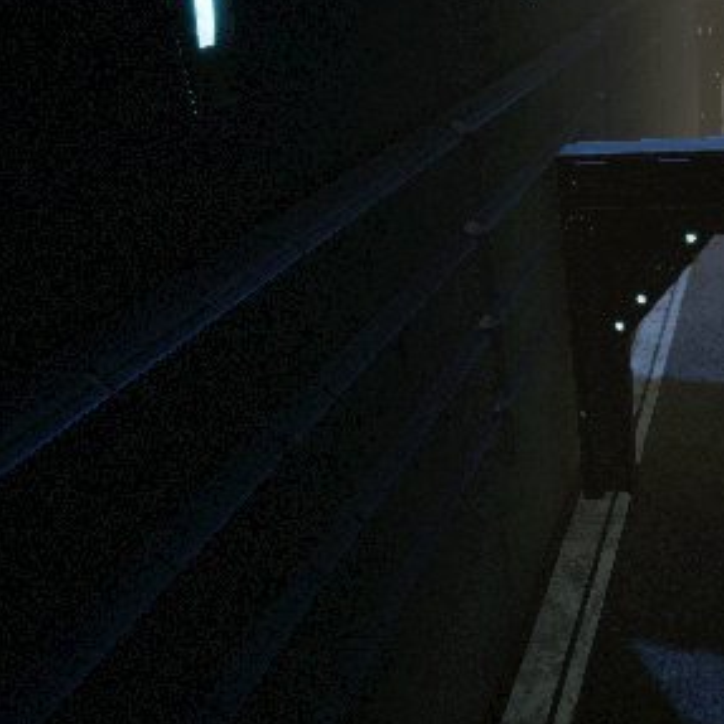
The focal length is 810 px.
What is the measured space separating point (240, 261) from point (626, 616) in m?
7.08

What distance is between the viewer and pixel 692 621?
29.6 ft

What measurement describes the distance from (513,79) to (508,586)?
562cm

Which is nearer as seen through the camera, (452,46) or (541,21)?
(452,46)

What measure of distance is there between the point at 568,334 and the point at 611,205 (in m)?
1.83

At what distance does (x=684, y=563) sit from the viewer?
385 inches

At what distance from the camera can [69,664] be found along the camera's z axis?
11.3 feet

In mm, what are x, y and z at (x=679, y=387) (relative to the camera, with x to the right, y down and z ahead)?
(5463, 424, 13231)

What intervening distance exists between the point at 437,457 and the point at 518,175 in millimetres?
3543

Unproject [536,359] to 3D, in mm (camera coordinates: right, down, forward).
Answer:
(1975, -43, 8837)

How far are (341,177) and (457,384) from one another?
6.88 ft

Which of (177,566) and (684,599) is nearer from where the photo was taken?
(177,566)

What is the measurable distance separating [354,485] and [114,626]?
76.9 inches

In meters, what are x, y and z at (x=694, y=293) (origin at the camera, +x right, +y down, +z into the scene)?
(7.09, -1.45, 16.20)

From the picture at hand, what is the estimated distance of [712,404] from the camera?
12586 mm

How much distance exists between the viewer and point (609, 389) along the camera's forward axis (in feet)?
34.5

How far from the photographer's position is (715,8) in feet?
73.9

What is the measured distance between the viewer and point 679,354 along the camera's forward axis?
14.2 m

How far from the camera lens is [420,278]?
20.6 feet

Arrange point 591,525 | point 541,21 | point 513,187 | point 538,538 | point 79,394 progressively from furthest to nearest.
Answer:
1. point 591,525
2. point 538,538
3. point 541,21
4. point 513,187
5. point 79,394

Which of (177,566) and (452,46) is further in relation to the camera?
(452,46)

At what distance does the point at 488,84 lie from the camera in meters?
8.22

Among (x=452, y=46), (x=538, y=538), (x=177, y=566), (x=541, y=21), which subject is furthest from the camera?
(x=538, y=538)
